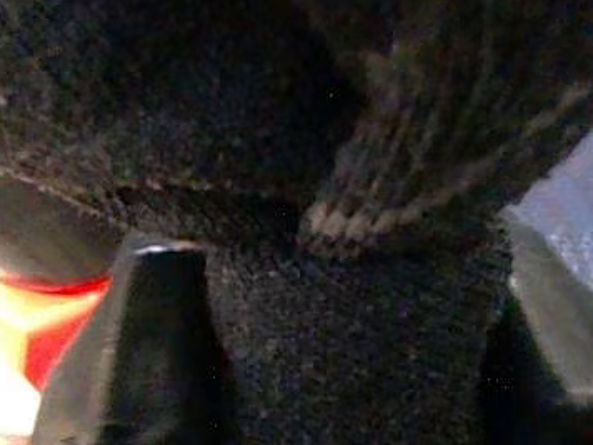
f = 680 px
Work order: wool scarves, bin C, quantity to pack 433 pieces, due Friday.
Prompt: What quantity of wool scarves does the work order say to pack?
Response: 433 pieces

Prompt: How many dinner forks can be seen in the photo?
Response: There are no dinner forks in the photo.

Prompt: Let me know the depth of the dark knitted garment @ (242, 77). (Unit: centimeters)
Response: 5.3 cm

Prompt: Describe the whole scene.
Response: Dark, textured fabric fills most of this blurry close-up, with a ribbed, lighter brownish part at the upper right. Dark gripper-like parts sit at the lower left and lower right. A bright red and yellowish-white area shows at the lower left edge, and a bluish-grey patch shows at the right.

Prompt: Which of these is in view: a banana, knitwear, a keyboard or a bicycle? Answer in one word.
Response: Knitwear

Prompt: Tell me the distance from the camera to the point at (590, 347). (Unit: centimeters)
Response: 6.3 cm

